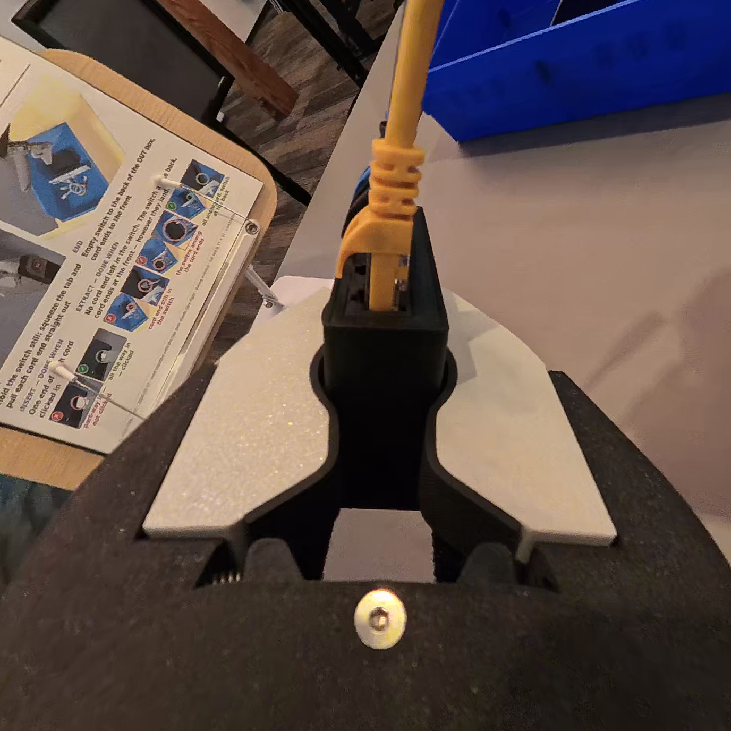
From where the picture was taken, the blue divided bin at (648,31) is about 0.250 metres away.
From the look of it, the wooden board at (221,144) is 0.405 metres from the camera.
The offset in depth of the surface at (665,347) relative to the small black switch at (383,396) is 0.172 metres.
In this image, the depth of the surface at (150,371) is roughly 0.387 metres.
Out of the surface at (388,297) and the surface at (653,153), the one further from the camera is the surface at (653,153).
The camera sees the surface at (478,183) at a depth of 0.417 metres.
